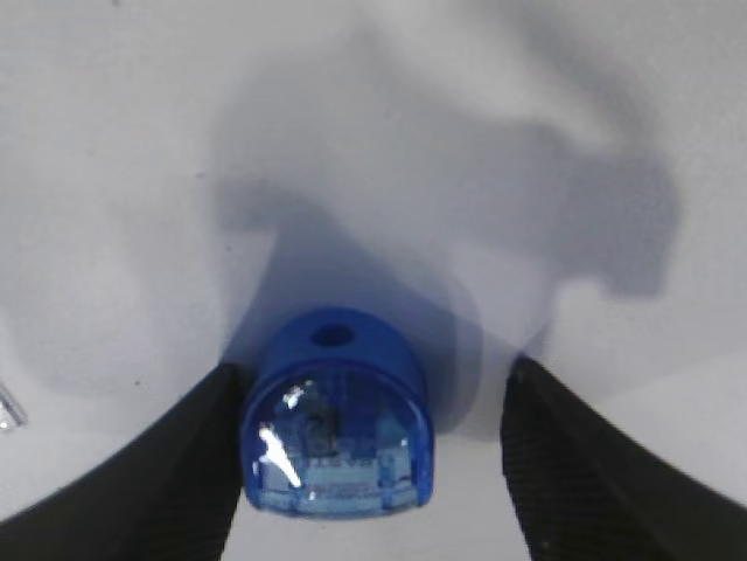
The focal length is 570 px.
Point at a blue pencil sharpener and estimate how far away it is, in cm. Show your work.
Pixel: (339, 429)
Edge pixels: (337, 309), (337, 517)
Size in pixels = 517 − 309 = 208 px
Real size ≈ 4.0 cm
Distance = focal length × real size ÷ size in pixels = 570 × 4.0 ÷ 208 = 11.0 cm
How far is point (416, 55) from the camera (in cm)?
9.4
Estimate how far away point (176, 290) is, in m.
0.111
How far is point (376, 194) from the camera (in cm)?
10.3
